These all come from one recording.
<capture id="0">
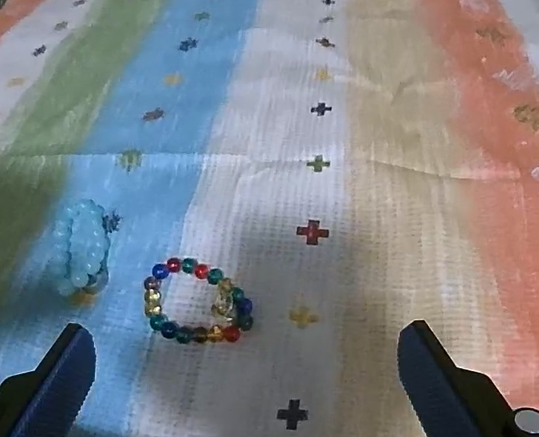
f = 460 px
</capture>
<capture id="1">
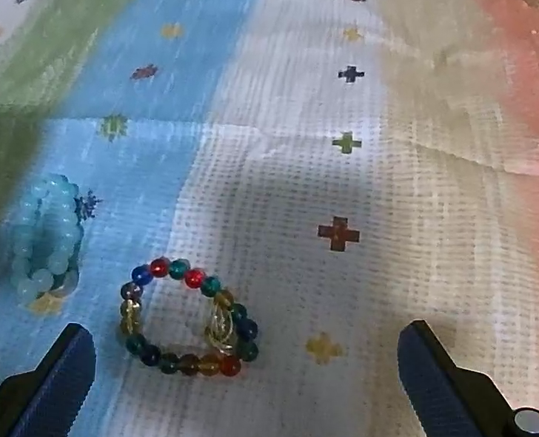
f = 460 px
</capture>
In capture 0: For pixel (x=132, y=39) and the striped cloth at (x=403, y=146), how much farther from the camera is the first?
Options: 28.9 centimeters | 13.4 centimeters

13.4 centimeters

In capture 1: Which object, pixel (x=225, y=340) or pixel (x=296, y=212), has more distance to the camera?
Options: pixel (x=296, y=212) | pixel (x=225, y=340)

pixel (x=296, y=212)

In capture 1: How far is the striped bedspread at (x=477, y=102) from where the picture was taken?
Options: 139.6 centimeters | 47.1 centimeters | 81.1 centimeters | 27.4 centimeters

27.4 centimeters

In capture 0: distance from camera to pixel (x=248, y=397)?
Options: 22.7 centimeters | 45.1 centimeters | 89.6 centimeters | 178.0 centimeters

22.7 centimeters

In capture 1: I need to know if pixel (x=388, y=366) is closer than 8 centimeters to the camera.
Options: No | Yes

No

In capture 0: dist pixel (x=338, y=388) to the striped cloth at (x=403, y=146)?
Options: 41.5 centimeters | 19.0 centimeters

19.0 centimeters

